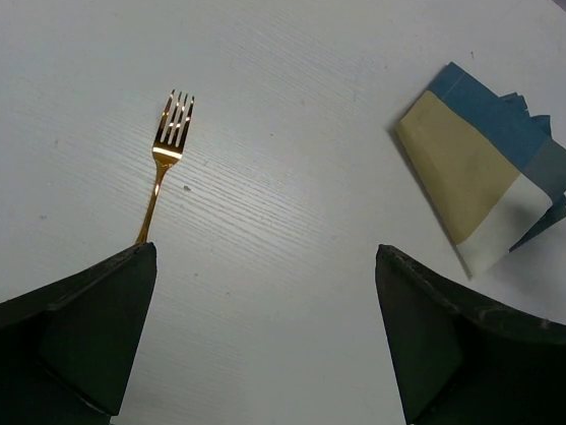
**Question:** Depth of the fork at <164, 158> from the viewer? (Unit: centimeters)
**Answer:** Estimated at 36.2 cm.

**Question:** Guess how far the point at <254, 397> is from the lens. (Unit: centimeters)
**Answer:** 37.2 cm from the camera.

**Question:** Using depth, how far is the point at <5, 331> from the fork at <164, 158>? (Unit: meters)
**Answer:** About 0.306 m apart.

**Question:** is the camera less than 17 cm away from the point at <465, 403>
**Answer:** Yes.

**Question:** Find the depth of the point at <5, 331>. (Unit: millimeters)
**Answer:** Maybe 70 mm.

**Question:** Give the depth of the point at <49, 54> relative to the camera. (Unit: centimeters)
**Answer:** Depth: 33.7 cm.

